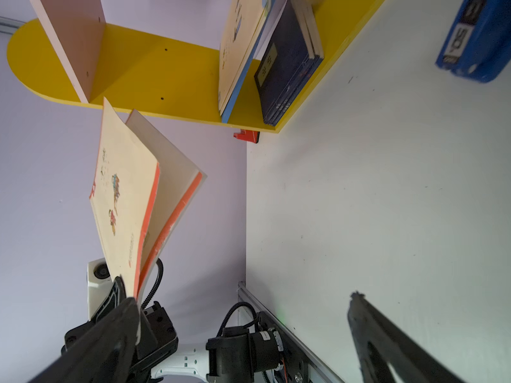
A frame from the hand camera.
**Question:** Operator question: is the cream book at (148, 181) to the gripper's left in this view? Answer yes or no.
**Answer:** yes

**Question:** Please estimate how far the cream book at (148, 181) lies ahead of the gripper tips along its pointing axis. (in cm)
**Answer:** 6.9 cm

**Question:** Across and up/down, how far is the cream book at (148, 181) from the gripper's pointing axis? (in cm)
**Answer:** 6.4 cm to the left, 2.6 cm up

